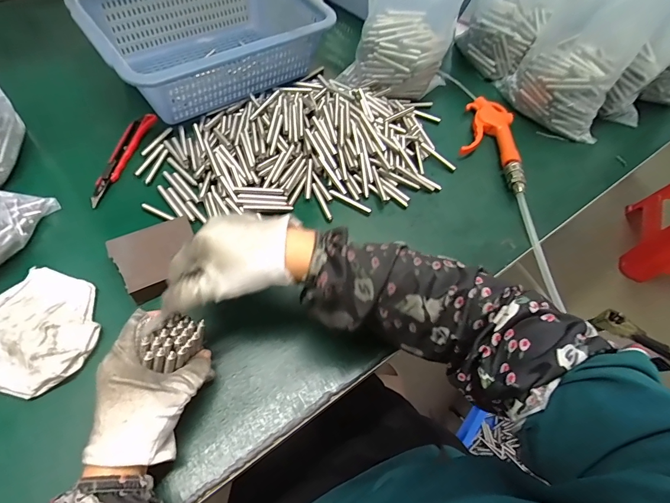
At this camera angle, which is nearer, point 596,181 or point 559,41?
point 559,41

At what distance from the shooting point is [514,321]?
271mm

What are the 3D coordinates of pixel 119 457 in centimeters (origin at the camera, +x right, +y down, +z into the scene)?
(-14.8, 14.1, 25.2)

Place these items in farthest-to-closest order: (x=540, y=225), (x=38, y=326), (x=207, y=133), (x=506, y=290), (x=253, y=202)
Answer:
(x=540, y=225) > (x=207, y=133) > (x=253, y=202) > (x=38, y=326) > (x=506, y=290)

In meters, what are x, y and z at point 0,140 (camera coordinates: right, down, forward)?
(-0.373, -0.124, 0.410)

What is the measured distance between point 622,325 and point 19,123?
1046mm

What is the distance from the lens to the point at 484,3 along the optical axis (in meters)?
0.60

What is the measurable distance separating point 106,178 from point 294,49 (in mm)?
323

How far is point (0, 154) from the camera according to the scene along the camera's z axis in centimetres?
41.4

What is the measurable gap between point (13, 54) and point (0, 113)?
0.42 meters

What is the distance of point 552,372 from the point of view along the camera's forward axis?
0.759 ft

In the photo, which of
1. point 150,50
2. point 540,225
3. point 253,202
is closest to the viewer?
point 253,202

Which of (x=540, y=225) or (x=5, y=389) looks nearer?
(x=5, y=389)

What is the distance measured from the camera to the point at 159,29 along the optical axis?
588mm

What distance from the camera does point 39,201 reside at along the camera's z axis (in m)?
0.41

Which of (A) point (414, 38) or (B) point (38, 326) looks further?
(A) point (414, 38)

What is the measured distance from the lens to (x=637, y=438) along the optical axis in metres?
0.19

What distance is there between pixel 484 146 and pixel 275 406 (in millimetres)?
476

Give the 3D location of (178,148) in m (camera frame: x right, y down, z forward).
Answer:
(-0.206, -0.136, 0.483)

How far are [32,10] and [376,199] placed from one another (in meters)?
0.75

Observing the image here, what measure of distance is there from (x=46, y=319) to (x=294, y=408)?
0.24 m

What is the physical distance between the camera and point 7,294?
14.03 inches

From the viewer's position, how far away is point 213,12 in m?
0.62
